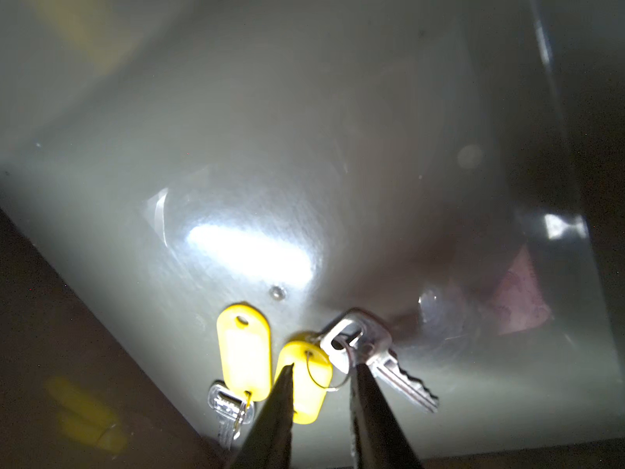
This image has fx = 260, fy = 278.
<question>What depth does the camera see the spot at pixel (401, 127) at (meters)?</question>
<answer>Roughly 0.068 m from the viewpoint.</answer>
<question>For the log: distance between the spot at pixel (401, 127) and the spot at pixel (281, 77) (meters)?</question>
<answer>Best guess: 0.034 m.</answer>
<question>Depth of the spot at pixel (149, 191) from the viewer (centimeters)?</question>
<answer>9.5 cm or so.</answer>
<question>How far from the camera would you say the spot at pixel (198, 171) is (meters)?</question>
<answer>It's 0.087 m away.</answer>
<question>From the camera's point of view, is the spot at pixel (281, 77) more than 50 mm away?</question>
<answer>Yes</answer>
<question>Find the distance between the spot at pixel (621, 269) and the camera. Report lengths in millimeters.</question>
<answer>Looks like 68 mm.</answer>
